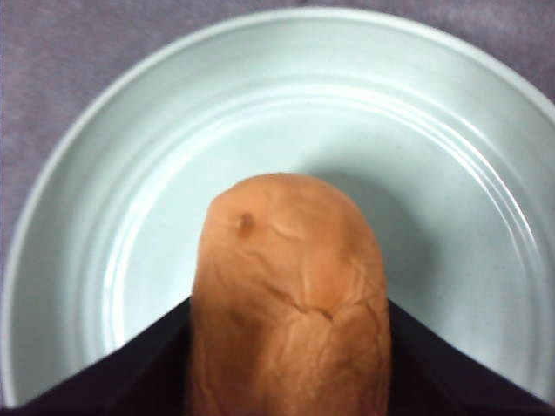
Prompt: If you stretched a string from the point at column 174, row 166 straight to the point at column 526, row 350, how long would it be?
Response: Straight line: 13.2 cm.

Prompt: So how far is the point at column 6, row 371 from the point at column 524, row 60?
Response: ~20.9 cm

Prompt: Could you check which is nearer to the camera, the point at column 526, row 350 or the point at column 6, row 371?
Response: I'd say the point at column 526, row 350.

